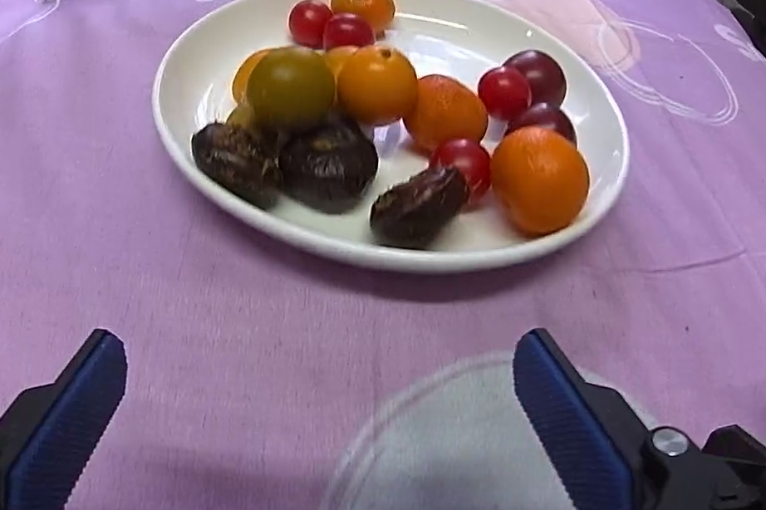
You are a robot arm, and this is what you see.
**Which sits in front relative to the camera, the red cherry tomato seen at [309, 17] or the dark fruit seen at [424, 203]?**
dark fruit

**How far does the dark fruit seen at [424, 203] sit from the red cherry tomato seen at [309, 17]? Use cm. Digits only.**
17.9

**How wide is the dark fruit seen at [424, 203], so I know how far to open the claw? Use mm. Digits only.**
24

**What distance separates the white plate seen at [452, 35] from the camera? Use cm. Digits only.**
33.8

